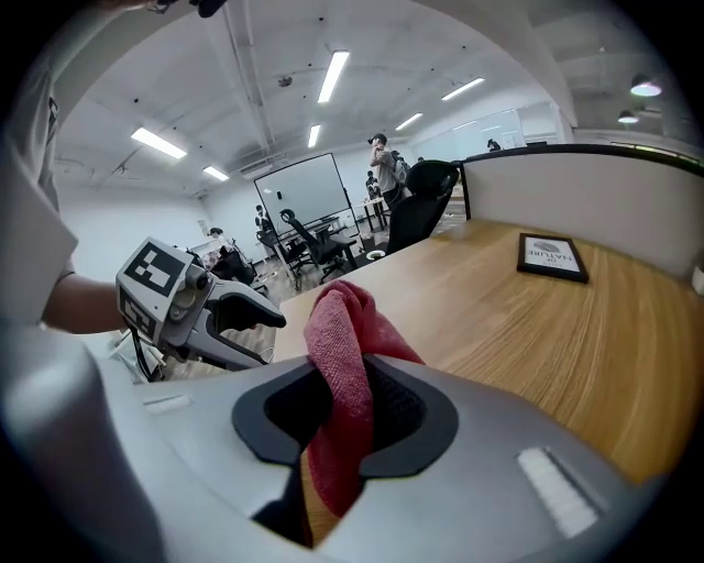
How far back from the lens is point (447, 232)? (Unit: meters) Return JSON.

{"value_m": 0.5}

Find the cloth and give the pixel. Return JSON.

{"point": [341, 362]}

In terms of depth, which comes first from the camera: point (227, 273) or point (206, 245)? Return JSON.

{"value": "point (227, 273)"}

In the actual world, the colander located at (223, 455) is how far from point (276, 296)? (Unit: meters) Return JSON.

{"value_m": null}

